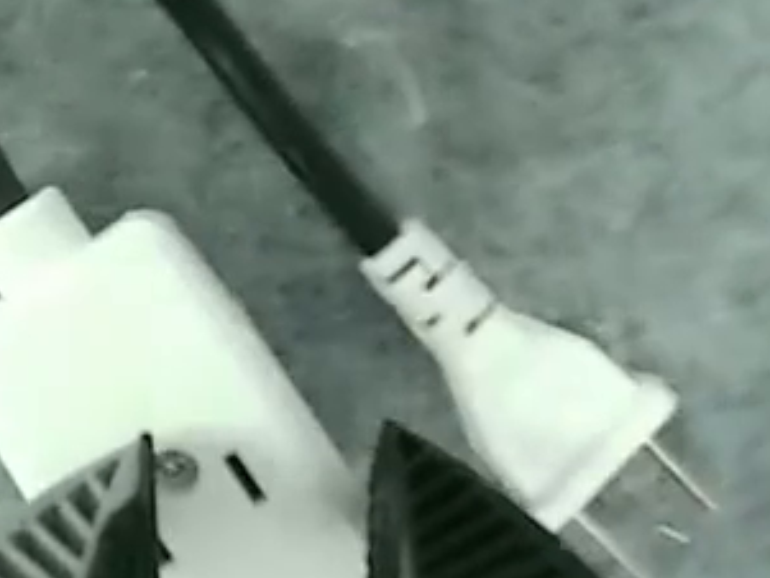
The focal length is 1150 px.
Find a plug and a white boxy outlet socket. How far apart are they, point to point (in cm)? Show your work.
Plug: pixel (556, 415), depth ≈ 13.7 cm
White boxy outlet socket: pixel (111, 338), depth ≈ 12.2 cm
Offset in the image plane ≈ 5.2 cm
Depth offset = 13.7 − 12.2 = 1.5 cm
Total distance = √(offset in the image plane² + depth offset²) = √(5.2² + 1.5²) = 5.4 cm
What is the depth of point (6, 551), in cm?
10.1
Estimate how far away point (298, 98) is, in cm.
13.9
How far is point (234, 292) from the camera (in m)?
0.14
